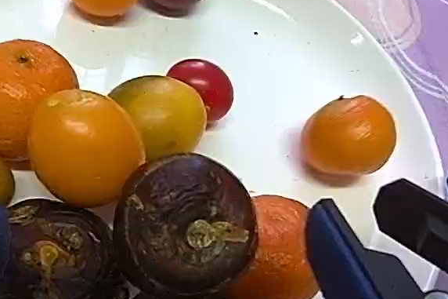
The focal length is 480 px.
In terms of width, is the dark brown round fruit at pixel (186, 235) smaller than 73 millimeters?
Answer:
yes
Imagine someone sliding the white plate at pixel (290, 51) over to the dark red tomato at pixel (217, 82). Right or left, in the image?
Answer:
left
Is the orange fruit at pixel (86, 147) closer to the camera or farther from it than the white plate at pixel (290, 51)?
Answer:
closer
